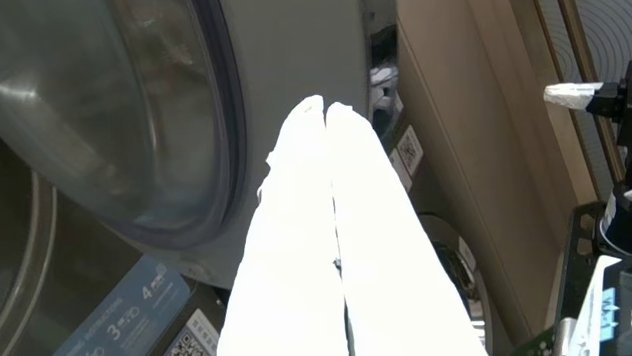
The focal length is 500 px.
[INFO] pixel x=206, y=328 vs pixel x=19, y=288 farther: pixel x=206, y=328
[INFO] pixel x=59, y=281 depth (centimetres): 55.2
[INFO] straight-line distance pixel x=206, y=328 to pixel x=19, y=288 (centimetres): 26.7
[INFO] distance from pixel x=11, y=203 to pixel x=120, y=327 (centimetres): 19.6
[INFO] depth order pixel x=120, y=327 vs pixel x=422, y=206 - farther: pixel x=422, y=206
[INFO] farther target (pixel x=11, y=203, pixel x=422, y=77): pixel x=422, y=77
